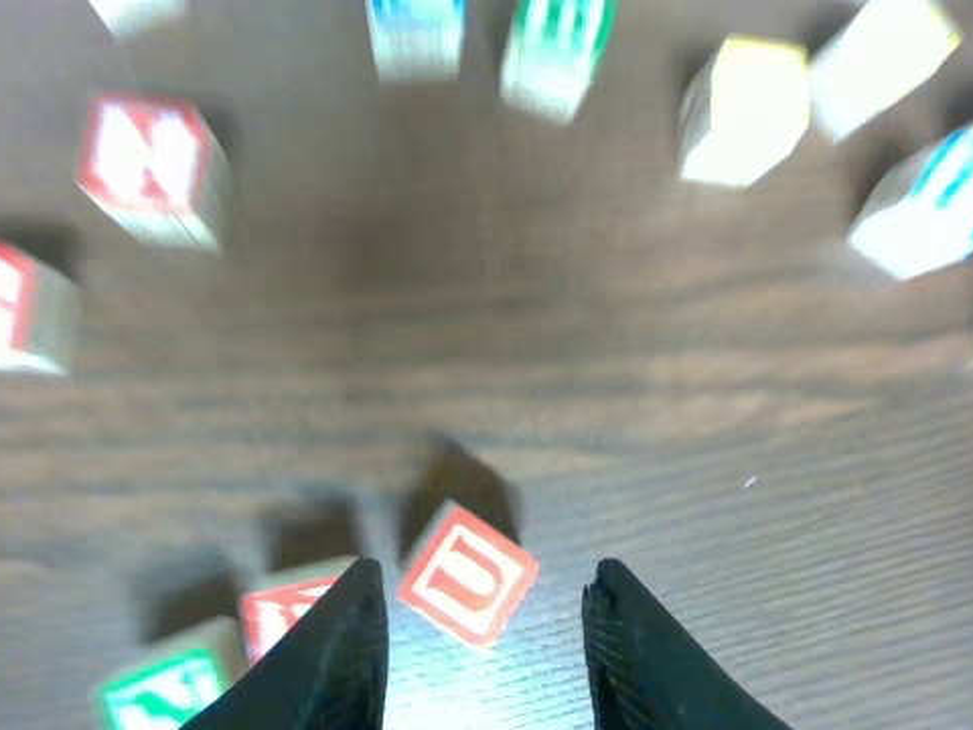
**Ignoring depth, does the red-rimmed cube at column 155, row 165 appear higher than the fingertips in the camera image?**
yes

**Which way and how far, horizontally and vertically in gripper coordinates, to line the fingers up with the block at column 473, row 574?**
0.2 cm to the left, then 6.4 cm down

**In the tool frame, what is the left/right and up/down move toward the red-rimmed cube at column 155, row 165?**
9.2 cm to the left, then 4.1 cm up

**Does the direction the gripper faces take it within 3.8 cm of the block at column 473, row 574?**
no

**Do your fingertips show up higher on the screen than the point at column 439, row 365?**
no

